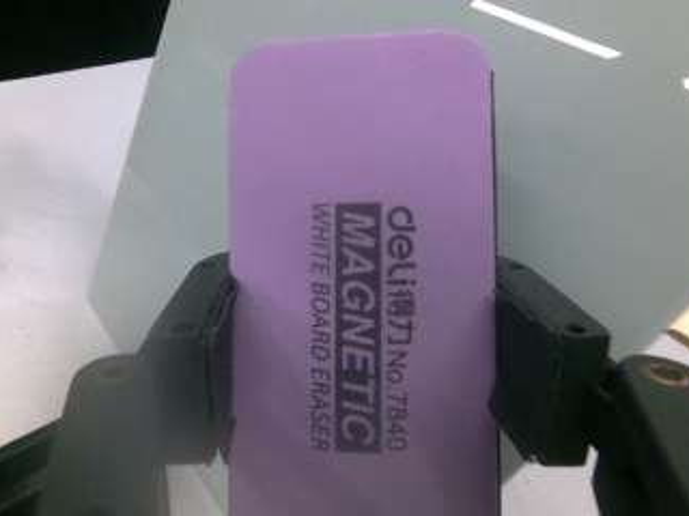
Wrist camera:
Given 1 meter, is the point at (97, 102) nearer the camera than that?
Yep.
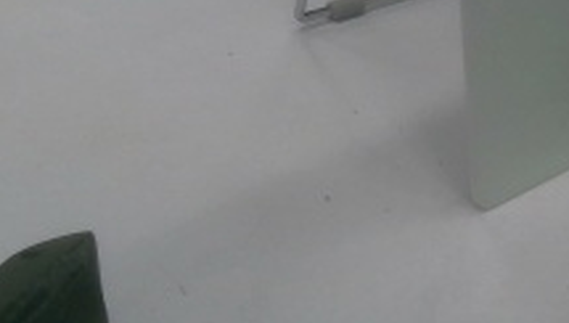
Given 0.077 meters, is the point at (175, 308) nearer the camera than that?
Nope.
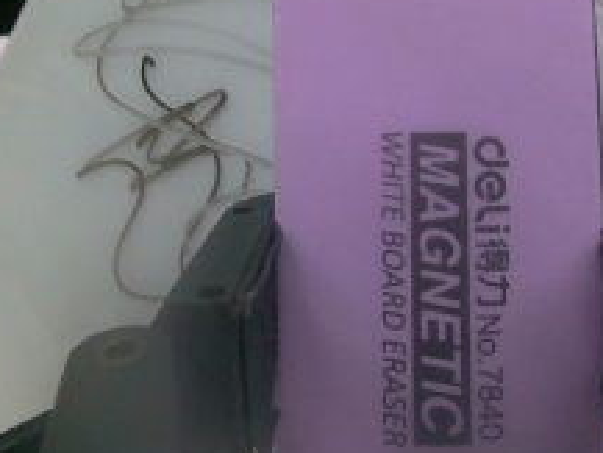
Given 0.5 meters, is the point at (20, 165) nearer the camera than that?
Yep.
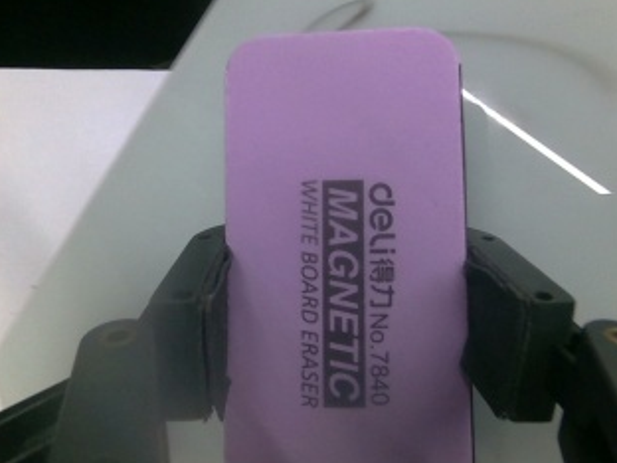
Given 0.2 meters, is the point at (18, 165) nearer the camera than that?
Nope.
